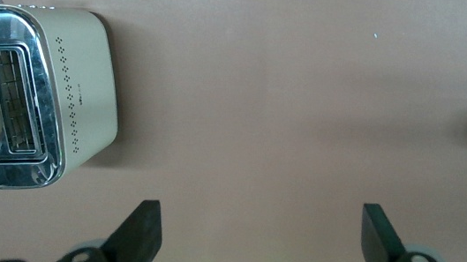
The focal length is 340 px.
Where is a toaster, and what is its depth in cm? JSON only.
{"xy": [57, 115], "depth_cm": 45.7}
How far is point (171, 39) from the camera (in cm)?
60.4
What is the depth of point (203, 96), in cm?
62.4
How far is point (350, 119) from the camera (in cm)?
62.9
